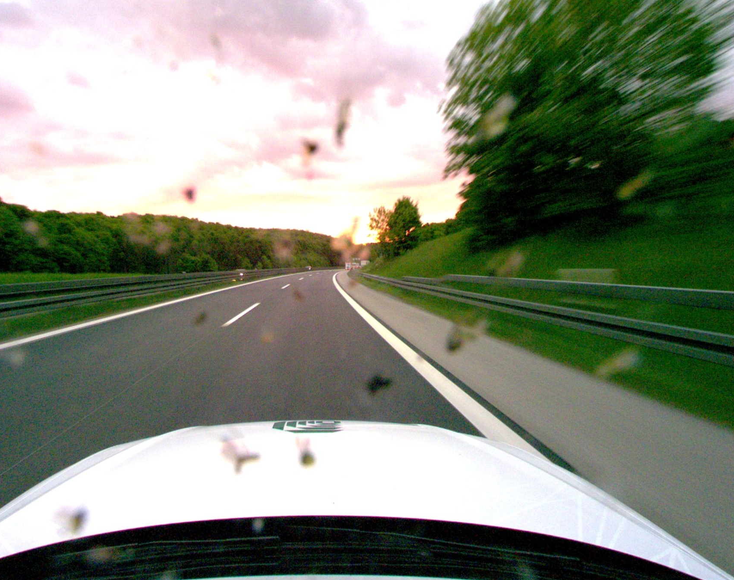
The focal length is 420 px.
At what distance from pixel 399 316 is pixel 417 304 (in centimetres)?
350

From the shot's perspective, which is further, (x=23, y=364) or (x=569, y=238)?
(x=569, y=238)

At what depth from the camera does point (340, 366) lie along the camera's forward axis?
21.4 ft

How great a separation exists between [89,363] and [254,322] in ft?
17.1

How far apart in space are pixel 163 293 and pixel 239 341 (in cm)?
1516

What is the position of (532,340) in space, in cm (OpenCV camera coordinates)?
(291, 87, 825)

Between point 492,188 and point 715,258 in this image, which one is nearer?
point 715,258

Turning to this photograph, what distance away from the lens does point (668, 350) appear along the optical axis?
551 centimetres

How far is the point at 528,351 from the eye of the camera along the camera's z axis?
25.7 feet

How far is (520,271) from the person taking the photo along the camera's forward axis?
18.1 m

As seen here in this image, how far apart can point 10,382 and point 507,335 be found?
8.59 m

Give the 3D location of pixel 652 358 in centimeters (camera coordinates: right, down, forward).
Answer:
(428, 100, 730)

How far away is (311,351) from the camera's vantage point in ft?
24.8

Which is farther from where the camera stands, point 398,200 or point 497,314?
point 398,200

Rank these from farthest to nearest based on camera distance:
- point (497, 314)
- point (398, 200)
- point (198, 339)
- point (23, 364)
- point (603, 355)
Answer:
point (398, 200) > point (497, 314) > point (198, 339) > point (603, 355) > point (23, 364)

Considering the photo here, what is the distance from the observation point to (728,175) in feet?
46.1

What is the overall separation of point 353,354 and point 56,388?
14.6 ft

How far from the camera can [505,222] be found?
74.8 ft

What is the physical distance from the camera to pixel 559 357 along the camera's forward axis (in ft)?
23.5

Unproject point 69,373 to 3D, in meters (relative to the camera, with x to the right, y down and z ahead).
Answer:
(-4.34, 1.22, 5.53)

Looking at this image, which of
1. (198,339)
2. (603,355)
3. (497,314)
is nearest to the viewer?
(603,355)

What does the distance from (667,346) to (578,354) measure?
1.52m

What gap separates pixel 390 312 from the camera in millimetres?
14013
